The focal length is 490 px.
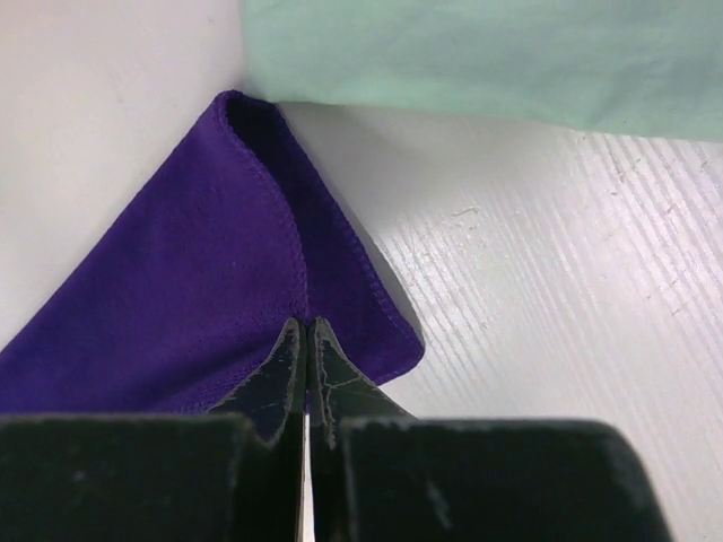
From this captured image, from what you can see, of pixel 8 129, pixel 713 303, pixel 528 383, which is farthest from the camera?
pixel 8 129

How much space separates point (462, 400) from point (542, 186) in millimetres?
107

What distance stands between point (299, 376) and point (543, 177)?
13.1 centimetres

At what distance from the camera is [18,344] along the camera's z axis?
0.330m

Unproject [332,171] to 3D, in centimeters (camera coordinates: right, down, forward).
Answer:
(-1.3, -4.3, 21.1)

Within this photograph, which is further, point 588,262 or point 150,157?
point 150,157

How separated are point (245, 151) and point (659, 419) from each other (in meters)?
0.203

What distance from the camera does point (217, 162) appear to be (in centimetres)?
21.7

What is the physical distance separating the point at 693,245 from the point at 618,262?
0.90 inches

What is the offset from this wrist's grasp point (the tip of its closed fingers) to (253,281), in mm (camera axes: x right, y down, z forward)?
(-36, -12, 86)

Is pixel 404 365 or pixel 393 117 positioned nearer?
pixel 393 117

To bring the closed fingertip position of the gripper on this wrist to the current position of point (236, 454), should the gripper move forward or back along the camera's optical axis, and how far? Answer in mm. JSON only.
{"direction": "back", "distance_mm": 113}

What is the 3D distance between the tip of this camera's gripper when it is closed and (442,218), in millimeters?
84

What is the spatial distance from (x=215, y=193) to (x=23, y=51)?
0.135 m

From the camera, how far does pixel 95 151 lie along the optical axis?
9.84 inches

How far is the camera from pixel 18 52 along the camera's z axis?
24.0 centimetres

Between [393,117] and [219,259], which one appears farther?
[219,259]

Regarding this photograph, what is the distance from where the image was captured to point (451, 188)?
19.8 cm

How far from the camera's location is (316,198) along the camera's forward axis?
0.700ft

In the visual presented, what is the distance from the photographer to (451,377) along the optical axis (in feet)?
0.769

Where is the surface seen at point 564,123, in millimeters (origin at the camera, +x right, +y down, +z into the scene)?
(65, -48, 164)

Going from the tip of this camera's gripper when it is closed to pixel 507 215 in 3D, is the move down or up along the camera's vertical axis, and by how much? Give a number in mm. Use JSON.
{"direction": "up", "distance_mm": 39}

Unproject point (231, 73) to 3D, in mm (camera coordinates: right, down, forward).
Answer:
(-57, -86, 208)

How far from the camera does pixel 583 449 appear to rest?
34 mm

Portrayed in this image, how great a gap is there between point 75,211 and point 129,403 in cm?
12.8

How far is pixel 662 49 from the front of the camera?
0.498ft

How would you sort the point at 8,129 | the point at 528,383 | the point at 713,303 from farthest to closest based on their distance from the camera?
the point at 8,129 → the point at 528,383 → the point at 713,303
